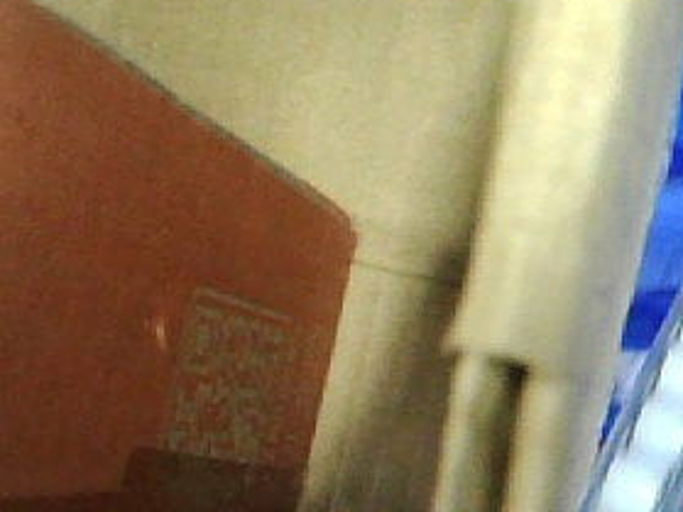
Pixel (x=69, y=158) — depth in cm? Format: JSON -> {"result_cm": 13.0}
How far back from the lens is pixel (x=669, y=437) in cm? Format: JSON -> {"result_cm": 48.5}
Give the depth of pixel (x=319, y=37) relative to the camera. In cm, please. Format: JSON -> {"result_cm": 28.3}
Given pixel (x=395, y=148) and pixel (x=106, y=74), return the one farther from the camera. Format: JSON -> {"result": "pixel (x=395, y=148)"}
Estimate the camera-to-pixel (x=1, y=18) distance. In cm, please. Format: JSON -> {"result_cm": 11.9}
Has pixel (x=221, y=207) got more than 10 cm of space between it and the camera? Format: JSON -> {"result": true}
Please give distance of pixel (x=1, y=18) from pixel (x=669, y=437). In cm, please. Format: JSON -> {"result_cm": 41.4}
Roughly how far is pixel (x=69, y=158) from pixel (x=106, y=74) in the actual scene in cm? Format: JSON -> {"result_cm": 1.0}
